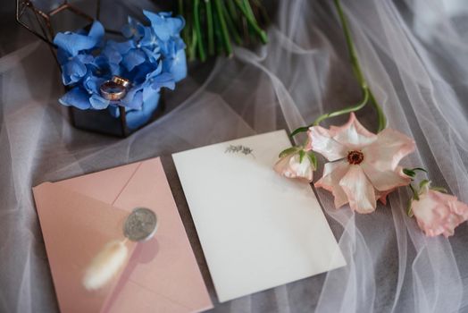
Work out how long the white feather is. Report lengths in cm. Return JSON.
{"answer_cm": 5.1}
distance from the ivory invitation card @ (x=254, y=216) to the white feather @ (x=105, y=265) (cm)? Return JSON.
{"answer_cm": 13.8}
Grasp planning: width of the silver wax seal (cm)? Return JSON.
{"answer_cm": 2.7}
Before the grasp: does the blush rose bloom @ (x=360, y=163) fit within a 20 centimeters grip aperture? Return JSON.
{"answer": true}
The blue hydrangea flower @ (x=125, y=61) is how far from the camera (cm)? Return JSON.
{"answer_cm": 68.7}
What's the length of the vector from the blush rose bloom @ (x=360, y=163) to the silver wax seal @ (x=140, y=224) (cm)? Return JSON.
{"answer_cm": 20.1}
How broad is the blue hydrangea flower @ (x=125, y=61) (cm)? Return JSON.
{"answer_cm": 11.5}
